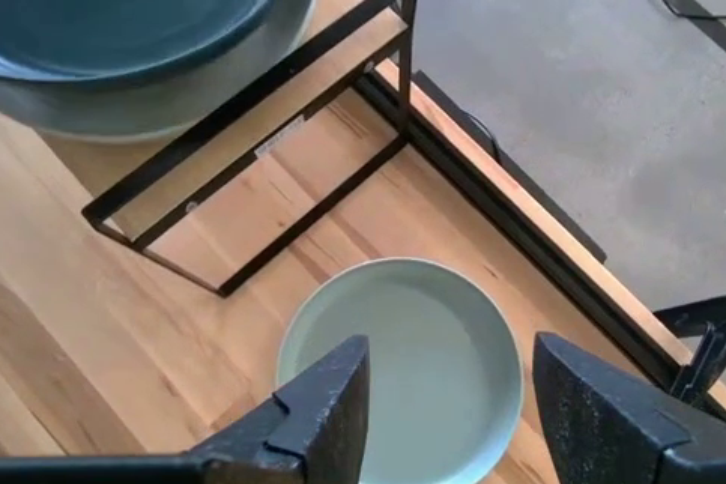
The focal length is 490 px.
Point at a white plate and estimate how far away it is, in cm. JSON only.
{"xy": [445, 359], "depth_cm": 39.3}
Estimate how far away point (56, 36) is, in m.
0.243
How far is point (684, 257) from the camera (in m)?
1.349
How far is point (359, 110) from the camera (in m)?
0.438
